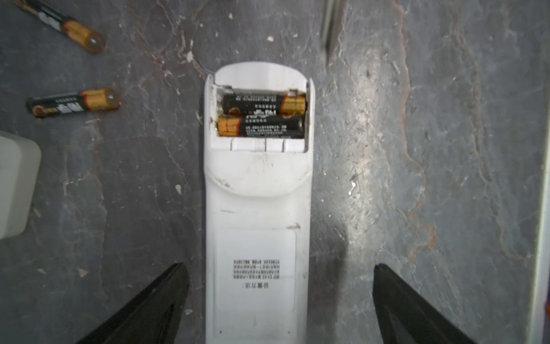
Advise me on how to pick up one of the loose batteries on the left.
Grip it gently across its narrow middle, as it may roll when touched.
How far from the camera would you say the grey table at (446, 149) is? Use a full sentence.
The grey table at (446, 149) sits 11.5 cm from the camera.
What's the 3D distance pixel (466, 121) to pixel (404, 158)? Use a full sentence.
Measured point to point, pixel (466, 121) and pixel (404, 158) are 4.2 cm apart.
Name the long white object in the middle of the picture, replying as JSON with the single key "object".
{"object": "remote control"}
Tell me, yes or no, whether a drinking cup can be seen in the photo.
No, there's no cup visible.
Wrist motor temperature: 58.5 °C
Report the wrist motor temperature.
58.5 °C
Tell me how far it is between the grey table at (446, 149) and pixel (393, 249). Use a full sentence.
The vector from the grey table at (446, 149) to pixel (393, 249) has a length of 6.5 cm.
